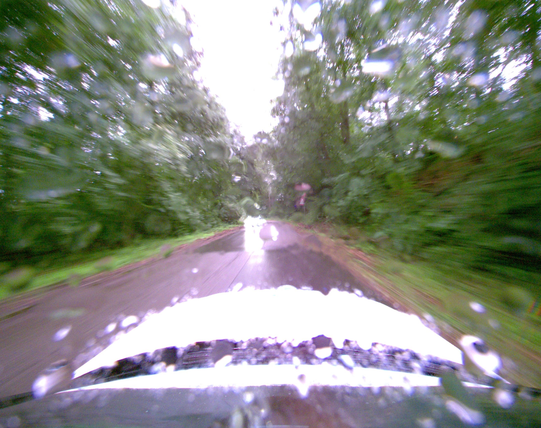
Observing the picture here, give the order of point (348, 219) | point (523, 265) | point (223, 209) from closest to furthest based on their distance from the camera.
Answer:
1. point (523, 265)
2. point (348, 219)
3. point (223, 209)

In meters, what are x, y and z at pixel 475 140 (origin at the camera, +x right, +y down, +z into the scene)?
(4.79, -1.70, 4.81)

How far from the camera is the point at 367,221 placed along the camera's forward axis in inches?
462

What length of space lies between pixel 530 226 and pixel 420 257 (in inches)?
101

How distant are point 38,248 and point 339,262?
1200cm

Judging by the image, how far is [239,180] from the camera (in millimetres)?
40845

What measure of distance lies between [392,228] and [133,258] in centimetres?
1026

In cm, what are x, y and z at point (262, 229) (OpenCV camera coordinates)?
(-125, 163, 2051)

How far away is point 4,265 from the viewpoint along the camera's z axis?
675 cm

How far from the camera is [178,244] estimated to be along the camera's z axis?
1063cm

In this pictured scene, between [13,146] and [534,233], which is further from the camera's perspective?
[13,146]

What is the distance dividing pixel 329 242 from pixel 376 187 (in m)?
5.16

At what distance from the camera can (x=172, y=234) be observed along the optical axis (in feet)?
48.0

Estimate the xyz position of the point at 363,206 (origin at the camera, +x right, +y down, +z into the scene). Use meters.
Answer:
(5.88, -0.44, 13.38)

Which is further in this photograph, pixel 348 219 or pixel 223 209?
pixel 223 209

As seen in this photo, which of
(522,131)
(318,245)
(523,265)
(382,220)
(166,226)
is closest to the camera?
(522,131)

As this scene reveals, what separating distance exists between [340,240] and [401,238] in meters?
3.10

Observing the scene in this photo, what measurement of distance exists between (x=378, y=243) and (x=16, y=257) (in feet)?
45.9

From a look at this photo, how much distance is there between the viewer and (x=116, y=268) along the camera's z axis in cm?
634

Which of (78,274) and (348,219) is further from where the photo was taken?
(348,219)

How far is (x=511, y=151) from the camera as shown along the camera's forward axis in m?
7.50

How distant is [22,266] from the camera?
662 cm

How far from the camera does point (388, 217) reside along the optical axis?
10.8 metres
